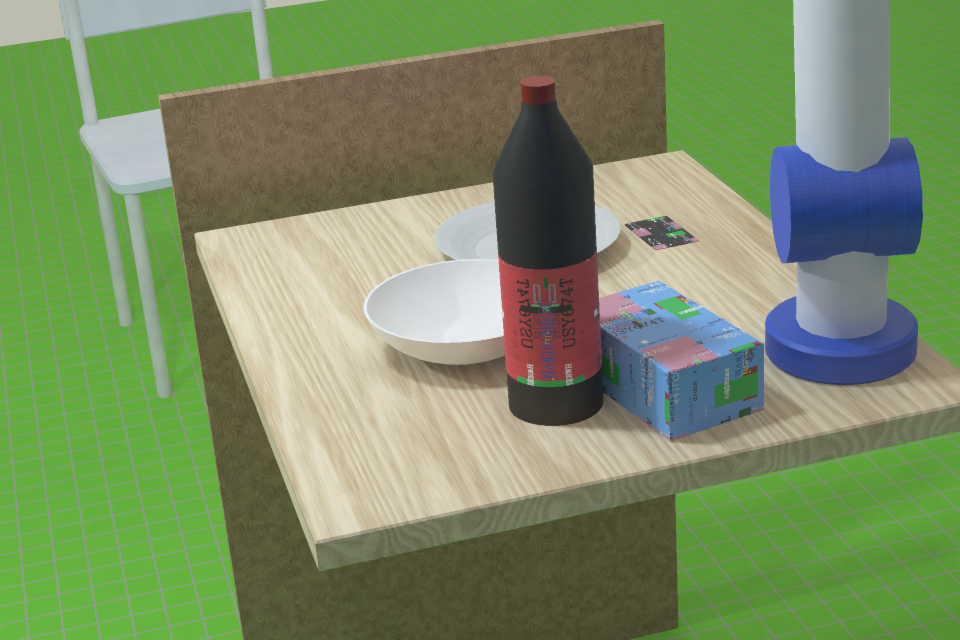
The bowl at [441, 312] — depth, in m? 1.77 m.
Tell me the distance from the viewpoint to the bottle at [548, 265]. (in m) 1.48 m.
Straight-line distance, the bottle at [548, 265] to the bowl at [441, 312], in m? 0.30 m.
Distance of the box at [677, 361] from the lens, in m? 1.50 m.
